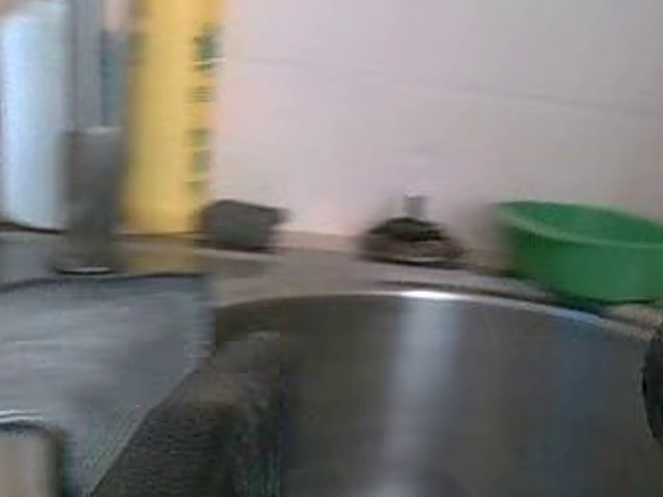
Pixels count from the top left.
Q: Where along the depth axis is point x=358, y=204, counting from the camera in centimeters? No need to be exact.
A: 59 cm
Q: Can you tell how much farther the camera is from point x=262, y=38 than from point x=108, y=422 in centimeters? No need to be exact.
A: 21 cm
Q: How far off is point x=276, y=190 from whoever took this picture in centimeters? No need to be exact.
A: 58 cm
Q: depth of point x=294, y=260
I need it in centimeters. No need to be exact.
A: 53 cm
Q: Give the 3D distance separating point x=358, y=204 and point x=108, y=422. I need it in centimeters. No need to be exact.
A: 29 cm
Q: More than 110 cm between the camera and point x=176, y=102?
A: No
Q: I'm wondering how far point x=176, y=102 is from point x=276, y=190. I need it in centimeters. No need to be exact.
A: 10 cm
